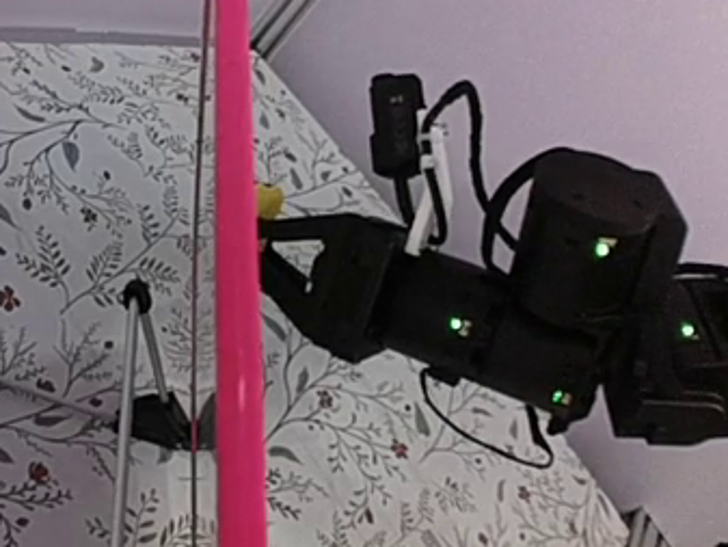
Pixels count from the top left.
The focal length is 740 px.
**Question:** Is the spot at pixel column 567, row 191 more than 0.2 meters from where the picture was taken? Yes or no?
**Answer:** yes

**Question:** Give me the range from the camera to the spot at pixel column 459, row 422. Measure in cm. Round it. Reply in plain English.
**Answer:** The spot at pixel column 459, row 422 appears at a camera distance of 64 centimeters.

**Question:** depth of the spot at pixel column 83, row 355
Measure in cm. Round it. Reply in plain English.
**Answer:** The spot at pixel column 83, row 355 lies at roughly 41 centimeters from the camera.

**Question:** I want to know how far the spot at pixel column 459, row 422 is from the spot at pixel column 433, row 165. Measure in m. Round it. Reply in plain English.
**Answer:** The Euclidean distance from the spot at pixel column 459, row 422 to the spot at pixel column 433, row 165 measures 0.34 meters.

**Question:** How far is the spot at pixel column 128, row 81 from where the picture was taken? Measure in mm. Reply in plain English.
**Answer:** From where the picture was taken, the spot at pixel column 128, row 81 is about 619 millimeters away.

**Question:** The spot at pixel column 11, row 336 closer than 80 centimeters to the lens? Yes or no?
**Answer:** yes

